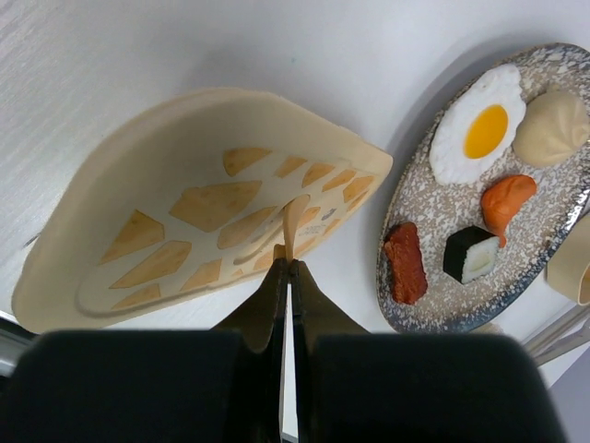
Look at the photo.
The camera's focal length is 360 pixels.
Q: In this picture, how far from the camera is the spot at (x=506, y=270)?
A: 0.383 meters.
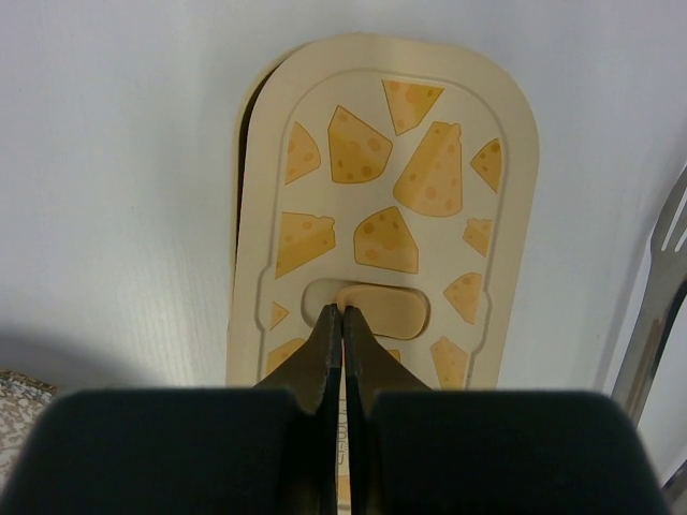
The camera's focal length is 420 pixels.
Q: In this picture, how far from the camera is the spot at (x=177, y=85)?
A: 0.181 meters.
